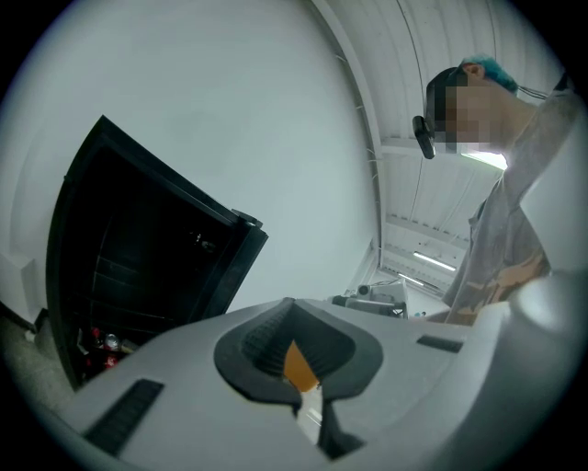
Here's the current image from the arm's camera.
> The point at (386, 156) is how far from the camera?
146.1 centimetres
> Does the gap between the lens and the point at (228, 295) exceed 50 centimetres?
no
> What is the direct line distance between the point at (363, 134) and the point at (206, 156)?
166.2 centimetres
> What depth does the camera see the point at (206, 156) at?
49.0 centimetres
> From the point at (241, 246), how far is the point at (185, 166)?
46.5 centimetres
